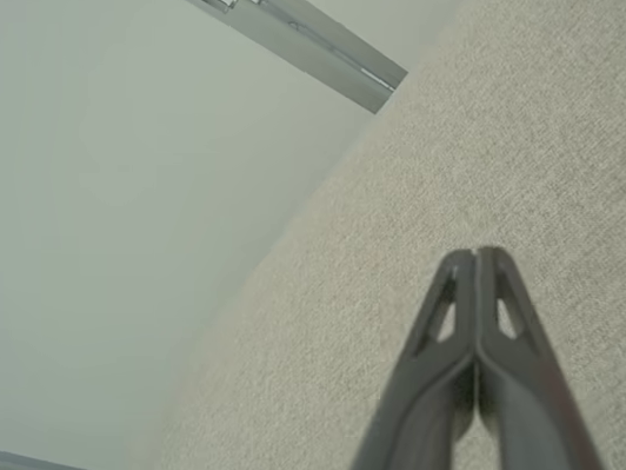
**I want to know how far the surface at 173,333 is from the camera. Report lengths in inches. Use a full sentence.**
Looking through the camera, the surface at 173,333 is about 40.5 inches away.

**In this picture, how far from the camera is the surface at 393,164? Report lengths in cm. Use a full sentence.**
The range from the camera to the surface at 393,164 is 34.1 centimeters.

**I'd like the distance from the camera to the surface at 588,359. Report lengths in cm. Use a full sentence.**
The distance between the lens and the surface at 588,359 is 16.1 centimeters.

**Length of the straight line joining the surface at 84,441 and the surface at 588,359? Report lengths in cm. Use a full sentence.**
The estimated distance from the surface at 588,359 to the surface at 84,441 is 119.7 centimeters.

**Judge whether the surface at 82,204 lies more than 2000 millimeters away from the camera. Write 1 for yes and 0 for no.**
0

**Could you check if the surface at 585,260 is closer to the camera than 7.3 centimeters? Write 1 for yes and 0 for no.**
0

